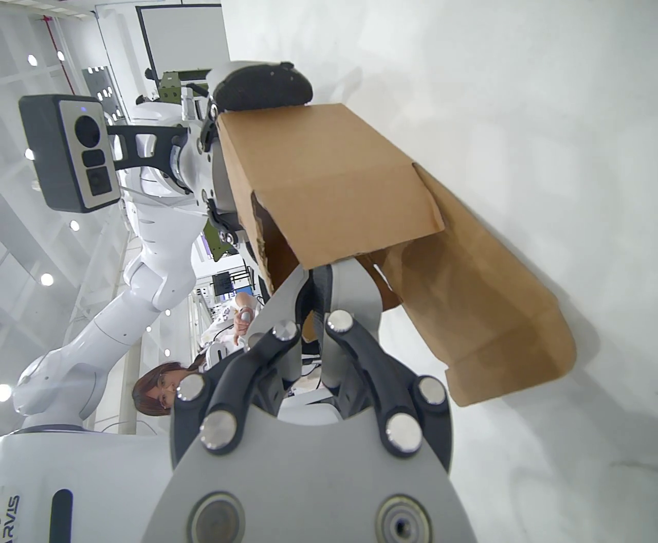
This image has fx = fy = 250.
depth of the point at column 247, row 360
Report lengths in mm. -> Depth: 70mm.
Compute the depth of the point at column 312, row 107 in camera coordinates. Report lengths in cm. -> Close to 14.7cm.
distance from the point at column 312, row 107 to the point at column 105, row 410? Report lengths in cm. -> Straight line: 550.9cm.
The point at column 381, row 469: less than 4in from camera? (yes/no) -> yes
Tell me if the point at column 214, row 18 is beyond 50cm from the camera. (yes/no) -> yes
